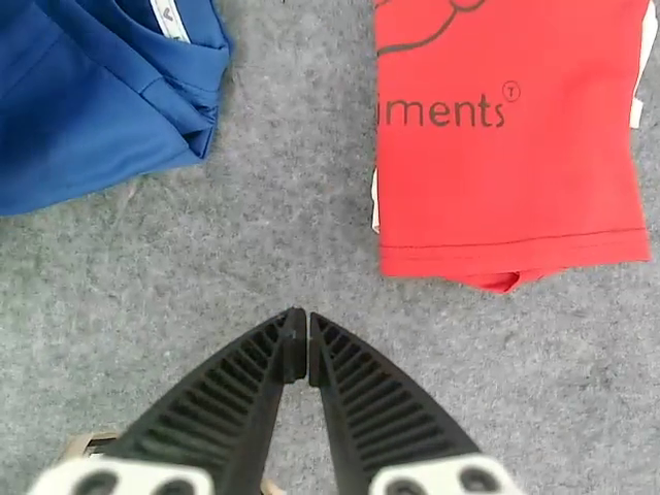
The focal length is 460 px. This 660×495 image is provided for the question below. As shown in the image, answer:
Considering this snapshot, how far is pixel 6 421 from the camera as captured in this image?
250 millimetres

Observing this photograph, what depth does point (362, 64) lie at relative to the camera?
0.262 meters

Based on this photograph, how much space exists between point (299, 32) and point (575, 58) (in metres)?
0.148

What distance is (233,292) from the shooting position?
0.866ft

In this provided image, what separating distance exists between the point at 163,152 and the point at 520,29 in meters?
0.195

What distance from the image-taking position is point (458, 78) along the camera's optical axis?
24.1 centimetres

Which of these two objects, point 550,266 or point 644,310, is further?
point 644,310

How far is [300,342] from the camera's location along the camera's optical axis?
0.127 m

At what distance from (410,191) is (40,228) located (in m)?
0.193

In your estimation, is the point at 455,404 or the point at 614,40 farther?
the point at 455,404

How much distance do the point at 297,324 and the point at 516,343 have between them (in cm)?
21.5

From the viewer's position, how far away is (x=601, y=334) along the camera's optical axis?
1.022ft

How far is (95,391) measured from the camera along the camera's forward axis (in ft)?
0.841

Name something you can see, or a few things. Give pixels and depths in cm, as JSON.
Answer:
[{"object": "red shirt", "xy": [505, 144], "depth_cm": 24.5}]

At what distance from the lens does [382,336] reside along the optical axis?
0.283 metres

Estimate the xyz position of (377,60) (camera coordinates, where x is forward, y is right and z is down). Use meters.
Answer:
(0.235, 0.019, -0.095)

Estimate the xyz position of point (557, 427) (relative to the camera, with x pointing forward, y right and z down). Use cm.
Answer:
(31.3, 14.6, 12.0)
